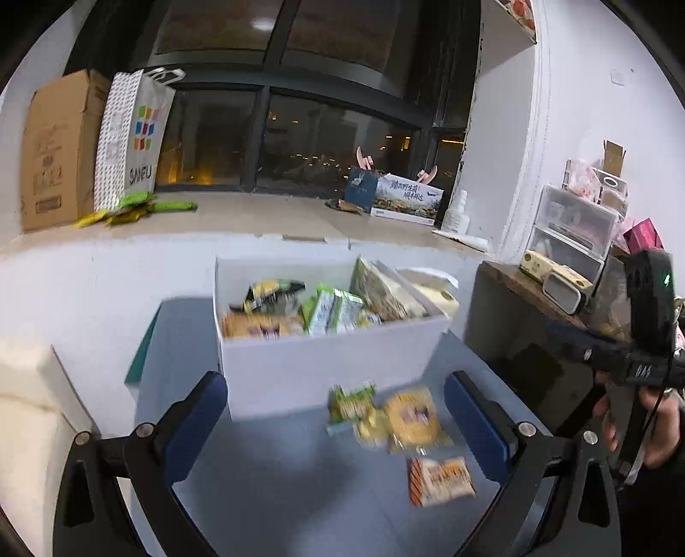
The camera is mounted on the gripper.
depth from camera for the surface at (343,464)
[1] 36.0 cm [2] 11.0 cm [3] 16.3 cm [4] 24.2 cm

[4]

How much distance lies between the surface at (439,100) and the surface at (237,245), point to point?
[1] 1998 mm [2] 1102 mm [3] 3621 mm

[2]

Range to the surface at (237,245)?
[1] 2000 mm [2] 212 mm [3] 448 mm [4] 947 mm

[3]

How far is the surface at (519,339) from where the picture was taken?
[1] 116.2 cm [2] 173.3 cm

[1]

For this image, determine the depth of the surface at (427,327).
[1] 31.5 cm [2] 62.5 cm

[1]

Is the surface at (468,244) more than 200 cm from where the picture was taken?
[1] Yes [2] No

[2]

